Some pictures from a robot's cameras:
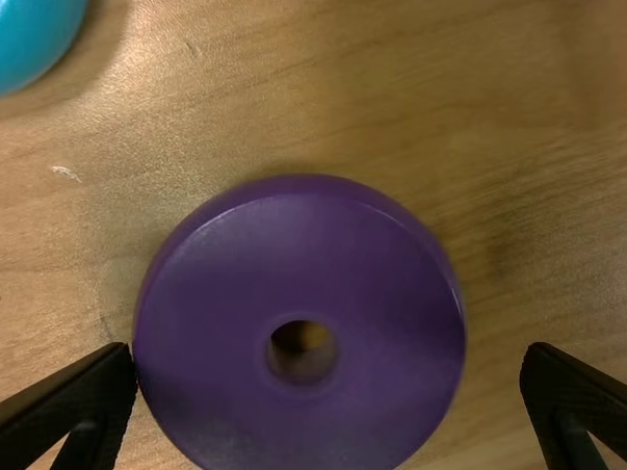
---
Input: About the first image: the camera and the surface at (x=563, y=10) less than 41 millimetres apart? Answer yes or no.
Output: No.
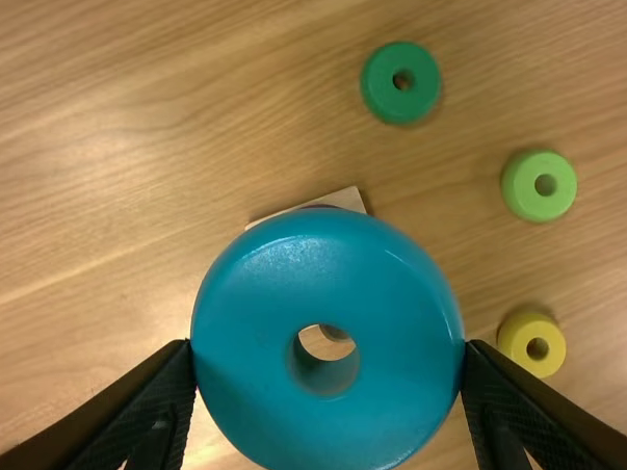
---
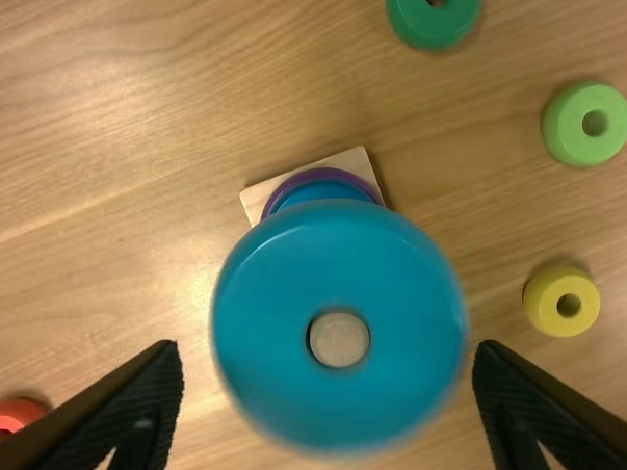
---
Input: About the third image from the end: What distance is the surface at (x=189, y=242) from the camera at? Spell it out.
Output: Eighty-four millimetres.
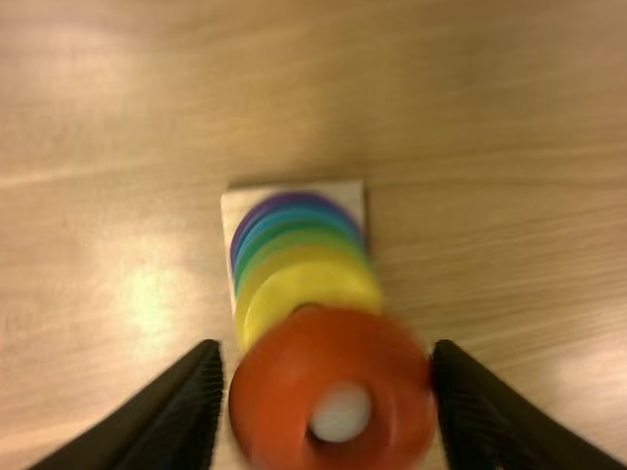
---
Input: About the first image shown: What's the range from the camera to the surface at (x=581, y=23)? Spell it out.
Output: Ninety-six millimetres.
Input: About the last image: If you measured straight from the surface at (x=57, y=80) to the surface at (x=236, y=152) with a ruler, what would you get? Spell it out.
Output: One hundred eleven millimetres.
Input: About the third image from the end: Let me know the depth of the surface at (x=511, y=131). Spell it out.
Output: Three hundred seven millimetres.
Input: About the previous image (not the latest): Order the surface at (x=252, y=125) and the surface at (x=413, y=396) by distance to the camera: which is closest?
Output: The surface at (x=413, y=396).
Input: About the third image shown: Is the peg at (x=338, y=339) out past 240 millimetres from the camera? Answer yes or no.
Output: No.
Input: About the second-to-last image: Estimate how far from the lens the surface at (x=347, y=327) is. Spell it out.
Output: Ninety-nine millimetres.
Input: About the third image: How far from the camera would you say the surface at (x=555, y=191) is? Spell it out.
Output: Two hundred seventy-seven millimetres.
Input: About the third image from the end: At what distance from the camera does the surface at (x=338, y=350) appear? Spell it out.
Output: Three hundred six millimetres.
